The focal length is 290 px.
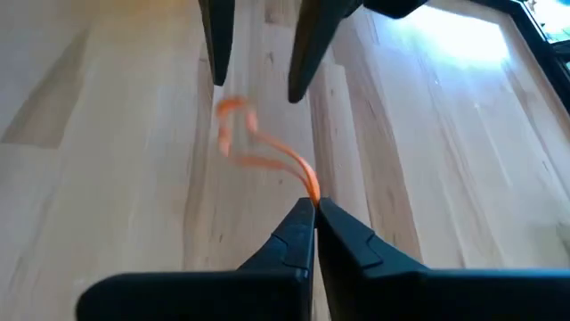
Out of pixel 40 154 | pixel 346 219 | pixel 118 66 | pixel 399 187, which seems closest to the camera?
pixel 346 219

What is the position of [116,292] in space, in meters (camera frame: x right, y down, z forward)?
(-0.021, 0.016, 0.034)

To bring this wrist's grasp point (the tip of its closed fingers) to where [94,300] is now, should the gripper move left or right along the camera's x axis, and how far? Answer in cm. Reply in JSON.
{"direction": "left", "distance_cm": 3.4}

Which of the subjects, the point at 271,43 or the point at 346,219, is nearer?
the point at 346,219

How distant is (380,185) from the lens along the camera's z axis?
0.253 m

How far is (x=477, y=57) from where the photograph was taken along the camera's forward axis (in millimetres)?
410

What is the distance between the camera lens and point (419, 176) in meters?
0.273

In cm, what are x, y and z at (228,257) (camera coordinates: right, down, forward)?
(-4.1, 6.3, 18.9)

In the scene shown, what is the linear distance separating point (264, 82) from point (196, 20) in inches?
3.62

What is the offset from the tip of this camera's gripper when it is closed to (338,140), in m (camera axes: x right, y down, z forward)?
(0.033, -0.037, 0.153)

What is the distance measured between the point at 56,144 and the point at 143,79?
0.254 feet

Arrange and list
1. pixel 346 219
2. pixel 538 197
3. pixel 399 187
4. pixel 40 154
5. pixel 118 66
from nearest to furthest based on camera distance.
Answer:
pixel 346 219, pixel 40 154, pixel 118 66, pixel 399 187, pixel 538 197

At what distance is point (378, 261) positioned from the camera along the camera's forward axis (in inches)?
2.39

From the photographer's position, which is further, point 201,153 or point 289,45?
point 289,45

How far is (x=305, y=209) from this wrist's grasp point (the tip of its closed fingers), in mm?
20

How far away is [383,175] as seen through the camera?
0.260 metres

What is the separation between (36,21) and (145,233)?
0.192 m

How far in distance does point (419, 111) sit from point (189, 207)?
0.839 ft

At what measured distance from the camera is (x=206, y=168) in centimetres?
21.2

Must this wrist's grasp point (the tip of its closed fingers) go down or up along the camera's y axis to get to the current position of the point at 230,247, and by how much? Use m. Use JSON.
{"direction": "down", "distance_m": 0.039}

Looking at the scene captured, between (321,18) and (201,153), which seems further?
(201,153)

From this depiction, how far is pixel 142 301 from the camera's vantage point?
0.034 meters

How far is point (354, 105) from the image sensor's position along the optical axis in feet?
0.949

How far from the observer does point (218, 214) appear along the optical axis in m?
0.200

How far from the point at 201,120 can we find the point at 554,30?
1.931ft

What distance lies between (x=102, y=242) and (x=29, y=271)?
0.035 m

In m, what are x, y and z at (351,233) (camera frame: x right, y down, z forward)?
(0.016, 0.019, 0.075)
